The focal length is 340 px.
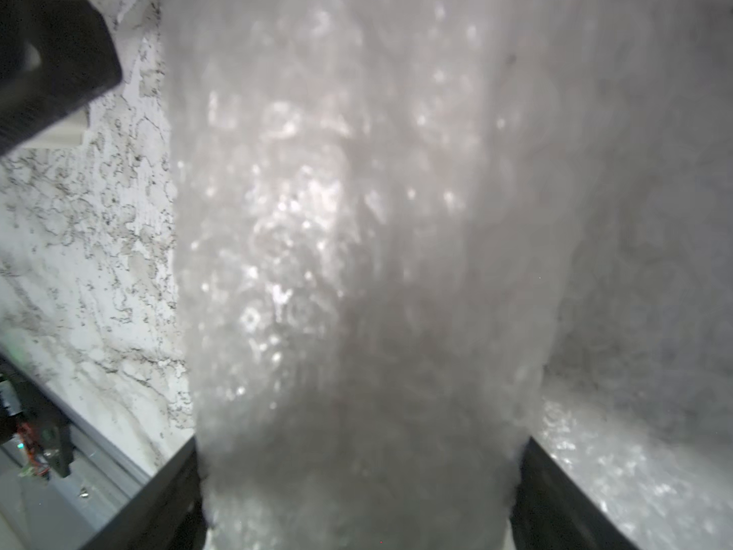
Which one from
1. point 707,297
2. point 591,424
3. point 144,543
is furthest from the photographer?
point 591,424

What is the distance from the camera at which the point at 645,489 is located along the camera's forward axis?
4.31 inches

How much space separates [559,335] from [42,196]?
32.0cm

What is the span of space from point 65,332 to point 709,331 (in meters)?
0.373

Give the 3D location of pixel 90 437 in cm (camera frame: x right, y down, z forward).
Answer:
(-24.9, 13.6, 30.6)

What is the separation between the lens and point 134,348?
225 mm

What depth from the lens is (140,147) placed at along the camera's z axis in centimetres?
17.2

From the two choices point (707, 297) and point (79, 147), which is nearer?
point (707, 297)

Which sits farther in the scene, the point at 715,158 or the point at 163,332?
the point at 163,332

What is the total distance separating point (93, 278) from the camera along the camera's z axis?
0.227 metres

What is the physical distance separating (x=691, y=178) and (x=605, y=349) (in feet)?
0.157

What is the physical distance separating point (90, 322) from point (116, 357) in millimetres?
33

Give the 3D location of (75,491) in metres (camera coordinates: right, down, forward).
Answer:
(-0.310, 0.214, 0.362)

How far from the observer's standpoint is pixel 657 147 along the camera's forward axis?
3.42 inches

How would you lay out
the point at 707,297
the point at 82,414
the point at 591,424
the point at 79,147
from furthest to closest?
the point at 82,414 → the point at 79,147 → the point at 591,424 → the point at 707,297

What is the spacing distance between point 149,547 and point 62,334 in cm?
28.5

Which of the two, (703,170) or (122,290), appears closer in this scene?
(703,170)

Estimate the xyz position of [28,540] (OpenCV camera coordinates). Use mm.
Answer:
(-509, 372, 513)

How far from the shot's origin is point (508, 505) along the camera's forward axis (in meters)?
0.084

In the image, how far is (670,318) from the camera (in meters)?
0.095

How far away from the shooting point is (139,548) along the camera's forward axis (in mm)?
65

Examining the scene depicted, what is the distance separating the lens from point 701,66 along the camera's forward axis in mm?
80

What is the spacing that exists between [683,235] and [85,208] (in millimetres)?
288
